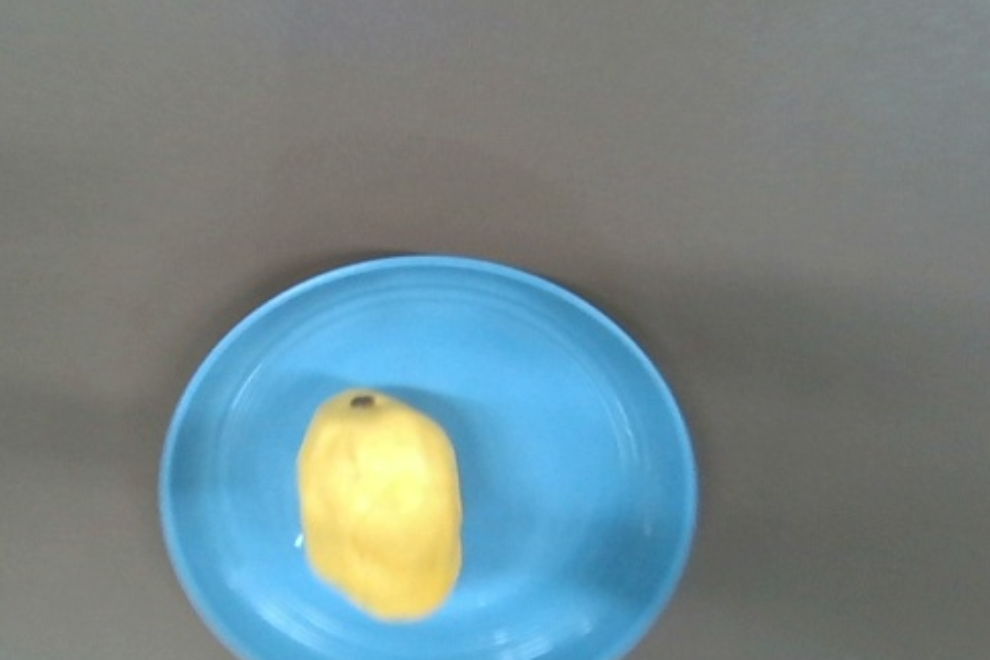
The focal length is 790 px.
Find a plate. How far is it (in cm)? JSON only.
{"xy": [559, 416], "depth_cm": 29.2}
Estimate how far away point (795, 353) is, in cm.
28.7
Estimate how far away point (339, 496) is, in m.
0.254
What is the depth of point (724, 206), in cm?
26.8
